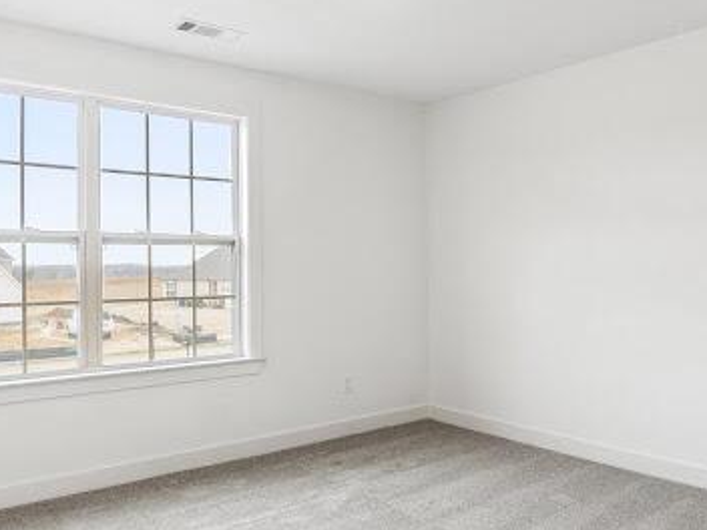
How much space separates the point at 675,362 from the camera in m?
3.77

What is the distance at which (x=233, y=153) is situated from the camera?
4.54m

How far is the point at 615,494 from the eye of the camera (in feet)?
11.6

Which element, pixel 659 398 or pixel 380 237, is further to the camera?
pixel 380 237

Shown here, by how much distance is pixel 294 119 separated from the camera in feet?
15.4

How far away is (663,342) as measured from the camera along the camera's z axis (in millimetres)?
3834

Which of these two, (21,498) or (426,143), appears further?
(426,143)

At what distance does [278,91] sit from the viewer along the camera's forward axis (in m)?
4.63

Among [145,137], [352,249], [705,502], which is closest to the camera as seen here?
[705,502]

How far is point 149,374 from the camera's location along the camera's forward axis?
13.4 ft

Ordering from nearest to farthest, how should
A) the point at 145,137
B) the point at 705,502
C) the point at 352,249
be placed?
the point at 705,502, the point at 145,137, the point at 352,249

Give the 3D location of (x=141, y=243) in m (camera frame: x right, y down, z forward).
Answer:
(-1.29, -0.13, 4.15)

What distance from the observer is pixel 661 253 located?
3853mm

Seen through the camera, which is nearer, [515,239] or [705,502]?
[705,502]

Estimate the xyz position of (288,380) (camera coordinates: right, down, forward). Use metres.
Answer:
(-0.44, 0.80, 4.65)

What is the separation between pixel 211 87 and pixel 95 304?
1.54m

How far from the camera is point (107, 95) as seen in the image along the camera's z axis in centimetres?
397

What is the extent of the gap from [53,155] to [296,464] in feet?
7.69

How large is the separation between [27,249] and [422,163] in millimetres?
2991

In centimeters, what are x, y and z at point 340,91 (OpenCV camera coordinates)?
(-9, -129, 494)

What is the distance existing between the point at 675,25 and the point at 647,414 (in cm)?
227

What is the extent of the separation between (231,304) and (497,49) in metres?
2.39

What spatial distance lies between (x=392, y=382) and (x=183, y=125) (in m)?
2.46
